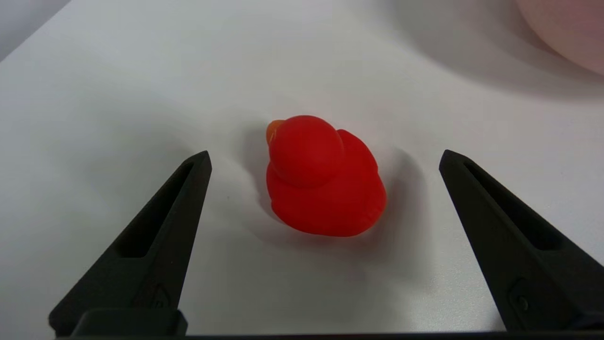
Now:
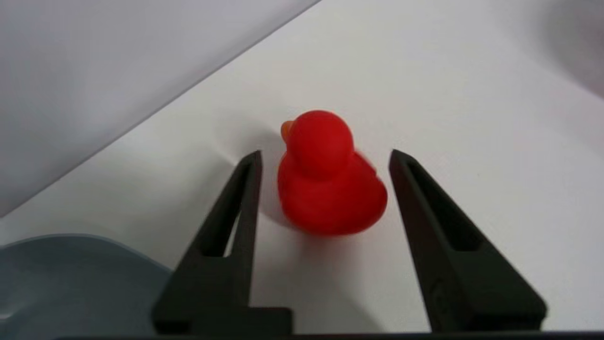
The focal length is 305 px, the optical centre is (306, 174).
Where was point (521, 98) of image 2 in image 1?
[326, 76]
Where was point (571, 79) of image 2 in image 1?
[406, 35]
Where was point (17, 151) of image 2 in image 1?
out of view
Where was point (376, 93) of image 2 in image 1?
[139, 99]
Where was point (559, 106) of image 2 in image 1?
[375, 79]
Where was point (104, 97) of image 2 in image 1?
out of view
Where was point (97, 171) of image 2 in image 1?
out of view
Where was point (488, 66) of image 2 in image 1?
[295, 34]
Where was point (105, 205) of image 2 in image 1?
out of view
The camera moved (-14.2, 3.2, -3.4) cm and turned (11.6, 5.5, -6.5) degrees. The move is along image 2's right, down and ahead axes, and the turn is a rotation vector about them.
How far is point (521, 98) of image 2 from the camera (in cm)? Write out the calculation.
Match in image 1: (326, 76)
Lens distortion: small
Corrected for the turn = (326, 76) rotated by (-11.6, -5.5, 6.5) degrees = (303, 142)
Parallax in x = 303 - 521 = -218 px
Pixels from centre = 303 - 306 = -3 px
Depth = (focal length × move right - pixels from centre × move ahead) / parallax = (305 × (-14.2) - (-3) × (-3.4)) / (-218) = (-4331 - 10.2) / (-218) = -4341.2 / (-218) = 19.9 cm
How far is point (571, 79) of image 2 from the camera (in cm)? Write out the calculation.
Match in image 1: (406, 35)
Lens distortion: small
Corrected for the turn = (406, 35) rotated by (-11.6, -5.5, 6.5) degrees = (380, 116)
Parallax in x = 380 - 571 = -191 px
Pixels from centre = 380 - 306 = 74 px
Depth = (focal length × move right - pixels from centre × move ahead) / parallax = (305 × (-14.2) - 74 × (-3.4)) / (-191) = (-4331 - (-251.6)) / (-191) = -4079.4 / (-191) = 21.4 cm
